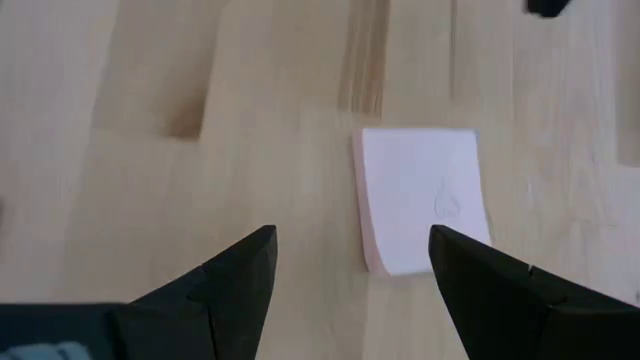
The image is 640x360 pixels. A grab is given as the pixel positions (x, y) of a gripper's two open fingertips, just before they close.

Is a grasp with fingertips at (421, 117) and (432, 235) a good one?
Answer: Yes

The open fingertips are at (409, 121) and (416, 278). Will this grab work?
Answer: Yes

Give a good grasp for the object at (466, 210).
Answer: [[350, 202], [484, 193]]

